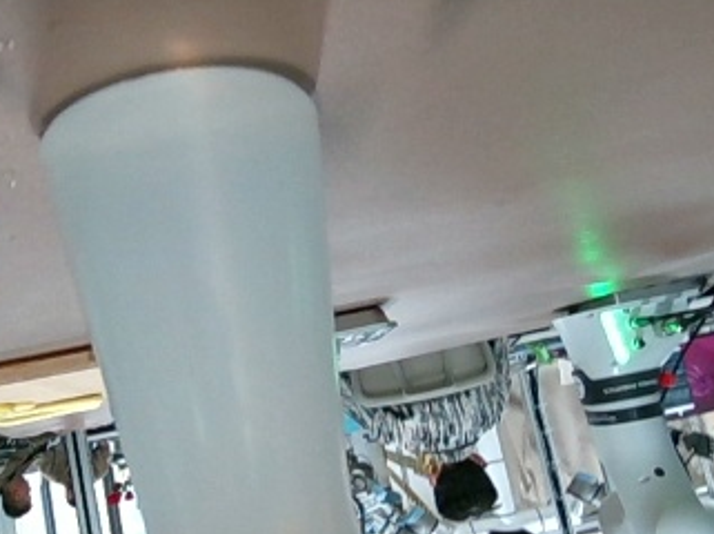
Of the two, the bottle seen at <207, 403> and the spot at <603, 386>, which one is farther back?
spot at <603, 386>
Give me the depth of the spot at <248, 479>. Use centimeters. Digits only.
18.1
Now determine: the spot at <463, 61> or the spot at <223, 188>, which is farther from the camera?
spot at <463, 61>
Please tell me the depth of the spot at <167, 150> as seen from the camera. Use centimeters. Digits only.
18.3
